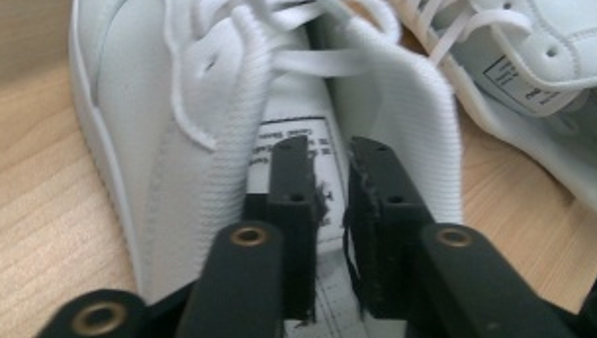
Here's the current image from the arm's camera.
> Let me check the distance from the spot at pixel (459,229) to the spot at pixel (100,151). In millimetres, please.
That's roughly 125 millimetres.
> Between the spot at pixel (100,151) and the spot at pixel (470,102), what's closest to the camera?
The spot at pixel (100,151) is nearer.
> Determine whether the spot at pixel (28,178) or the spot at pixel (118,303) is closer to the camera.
The spot at pixel (118,303).
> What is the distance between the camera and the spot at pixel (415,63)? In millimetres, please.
About 105 millimetres from the camera.
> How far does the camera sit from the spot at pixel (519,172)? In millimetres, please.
Around 261 millimetres.
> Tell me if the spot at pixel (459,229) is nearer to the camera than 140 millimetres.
yes
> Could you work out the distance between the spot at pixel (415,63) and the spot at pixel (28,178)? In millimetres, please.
I get 145 millimetres.
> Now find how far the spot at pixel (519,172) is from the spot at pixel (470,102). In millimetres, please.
I get 59 millimetres.
